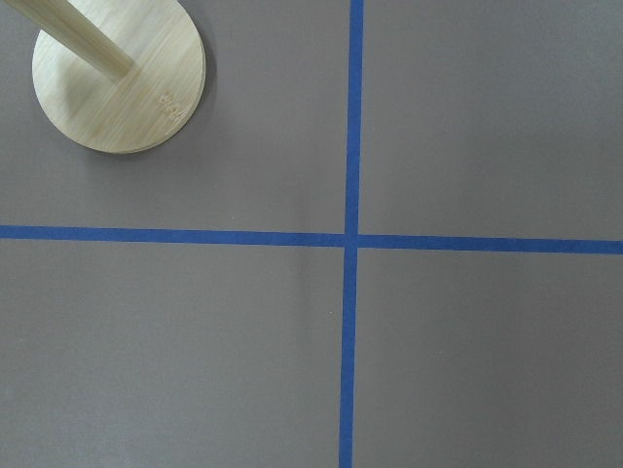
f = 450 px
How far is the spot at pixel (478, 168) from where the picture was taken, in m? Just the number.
0.336

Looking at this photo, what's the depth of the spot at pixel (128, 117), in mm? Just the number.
332

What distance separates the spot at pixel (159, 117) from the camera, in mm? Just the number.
331

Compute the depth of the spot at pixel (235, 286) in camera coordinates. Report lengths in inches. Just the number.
13.5

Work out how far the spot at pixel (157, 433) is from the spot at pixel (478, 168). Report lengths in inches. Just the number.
12.4

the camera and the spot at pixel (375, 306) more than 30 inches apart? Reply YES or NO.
NO

